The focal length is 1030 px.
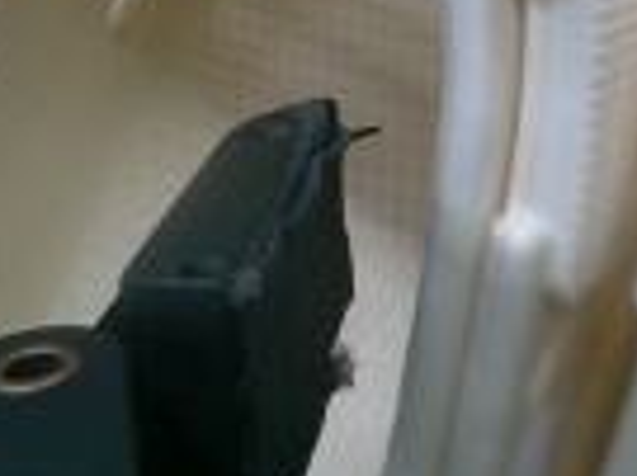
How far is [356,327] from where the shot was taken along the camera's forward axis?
0.569ft

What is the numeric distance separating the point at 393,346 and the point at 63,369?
10.3 centimetres

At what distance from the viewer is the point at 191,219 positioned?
8.1 cm

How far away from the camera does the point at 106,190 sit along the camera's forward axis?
0.648 ft

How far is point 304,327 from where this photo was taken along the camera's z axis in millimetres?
84

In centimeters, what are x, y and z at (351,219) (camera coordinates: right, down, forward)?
(0.6, -0.3, 18.0)

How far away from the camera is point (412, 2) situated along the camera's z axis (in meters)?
0.189

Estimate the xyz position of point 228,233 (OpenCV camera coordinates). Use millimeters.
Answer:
(-6, -1, 79)

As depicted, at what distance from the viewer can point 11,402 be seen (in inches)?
2.71

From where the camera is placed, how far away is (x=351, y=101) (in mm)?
188

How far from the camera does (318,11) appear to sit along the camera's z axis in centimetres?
19.7

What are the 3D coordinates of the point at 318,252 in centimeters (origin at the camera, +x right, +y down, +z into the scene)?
(0.0, 0.1, 8.7)

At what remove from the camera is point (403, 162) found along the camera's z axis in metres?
0.180
